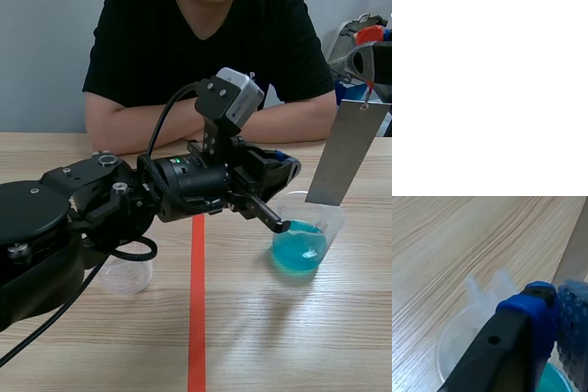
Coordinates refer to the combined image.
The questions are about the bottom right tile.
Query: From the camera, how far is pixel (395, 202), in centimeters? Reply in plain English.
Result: Seen from the camera, pixel (395, 202) lies at a depth of 46.7 cm.
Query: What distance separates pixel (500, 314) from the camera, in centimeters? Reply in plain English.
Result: From the viewpoint of this photo, pixel (500, 314) is 10.3 cm away.
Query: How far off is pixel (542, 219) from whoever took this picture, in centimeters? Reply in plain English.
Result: The estimated depth of pixel (542, 219) from the camera is 46.4 cm.
